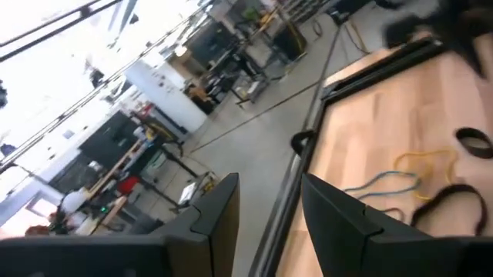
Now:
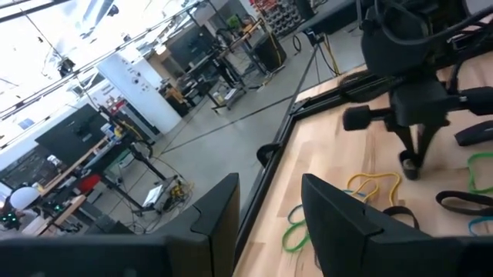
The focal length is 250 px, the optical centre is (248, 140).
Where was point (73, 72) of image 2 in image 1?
[103, 82]
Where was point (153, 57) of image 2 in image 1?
[174, 59]
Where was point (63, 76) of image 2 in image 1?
[95, 87]
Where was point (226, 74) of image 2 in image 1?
[247, 67]
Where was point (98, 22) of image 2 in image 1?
[121, 32]
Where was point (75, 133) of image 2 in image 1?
[111, 139]
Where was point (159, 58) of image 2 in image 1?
[180, 60]
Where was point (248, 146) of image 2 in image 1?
[276, 137]
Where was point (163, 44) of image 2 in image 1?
[183, 45]
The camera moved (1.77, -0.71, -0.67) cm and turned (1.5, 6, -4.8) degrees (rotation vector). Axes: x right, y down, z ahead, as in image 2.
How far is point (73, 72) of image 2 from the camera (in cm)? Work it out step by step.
In image 1: (103, 82)
Lens distortion: small
Corrected for the turn = (103, 82) rotated by (-1.5, -6, 4.8) degrees = (72, 71)
Shift in x = 72 − 73 = -1 px, too small to triangulate
Estimated depth ≈ 454.9 cm
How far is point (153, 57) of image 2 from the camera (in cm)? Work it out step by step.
In image 1: (174, 59)
Lens distortion: small
Corrected for the turn = (174, 59) rotated by (-1.5, -6, 4.8) degrees = (152, 56)
Shift in x = 152 − 153 = -1 px, too small to triangulate
Estimated depth ≈ 524.5 cm
